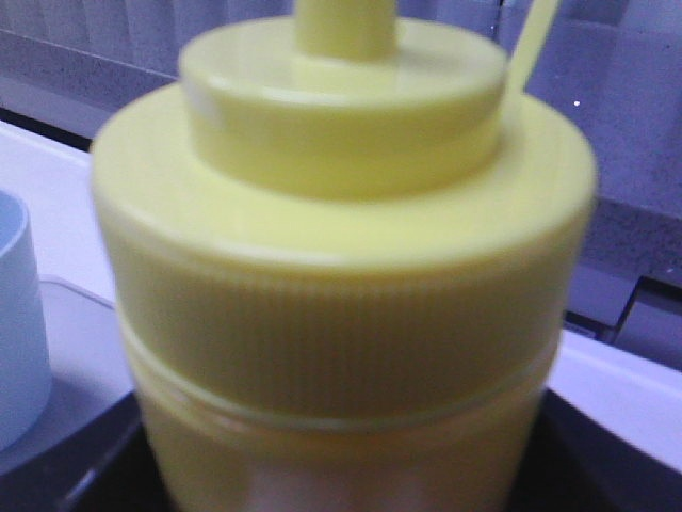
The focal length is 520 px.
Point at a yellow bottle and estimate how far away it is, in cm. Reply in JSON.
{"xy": [344, 221], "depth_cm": 5.2}
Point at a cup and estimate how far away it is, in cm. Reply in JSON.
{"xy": [25, 362], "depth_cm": 18.3}
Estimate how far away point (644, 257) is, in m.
0.284
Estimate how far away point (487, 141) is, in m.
0.061
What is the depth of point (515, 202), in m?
0.062
